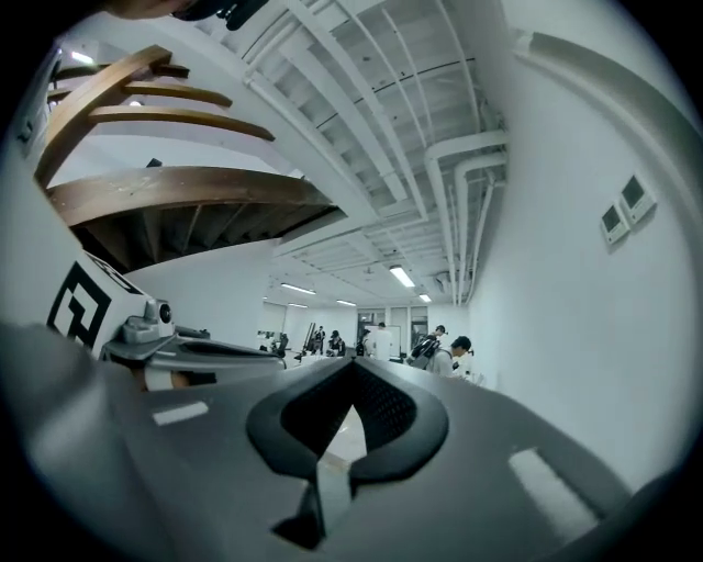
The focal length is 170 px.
how far is it the spot at (356, 217) to the spot at (472, 212)
[feet] Round it. 4 feet
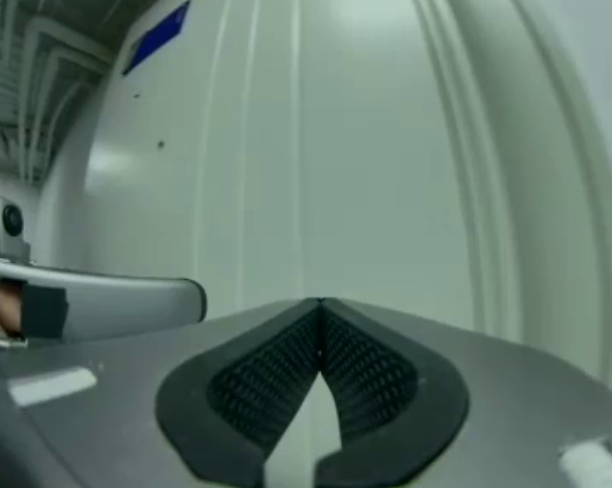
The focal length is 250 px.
how far is it the spot at (533, 289) to the spot at (202, 262)
[feet] Round it. 1 foot
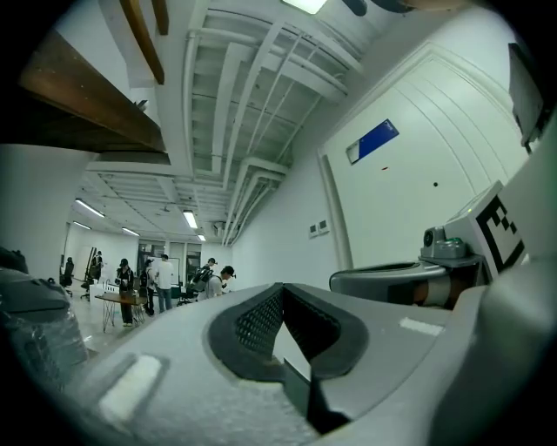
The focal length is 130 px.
how far is it the spot at (303, 240) to the spot at (196, 179)
[feet] Round it. 5 feet
